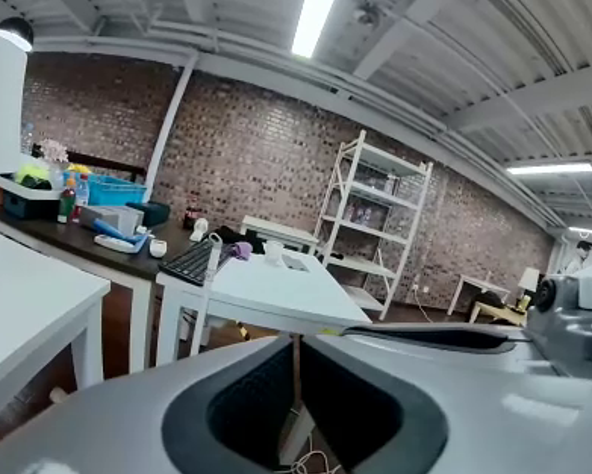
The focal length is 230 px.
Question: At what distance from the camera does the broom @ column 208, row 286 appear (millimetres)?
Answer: 539 millimetres.

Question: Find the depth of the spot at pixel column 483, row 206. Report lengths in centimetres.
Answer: 354.7 centimetres.

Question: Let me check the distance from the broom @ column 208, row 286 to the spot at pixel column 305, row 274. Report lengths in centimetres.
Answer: 48.7 centimetres.

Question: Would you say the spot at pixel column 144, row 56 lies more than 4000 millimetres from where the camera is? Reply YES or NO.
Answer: NO.

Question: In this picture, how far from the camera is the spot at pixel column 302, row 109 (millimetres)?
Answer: 2704 millimetres.

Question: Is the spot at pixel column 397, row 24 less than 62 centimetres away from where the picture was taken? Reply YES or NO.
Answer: NO.

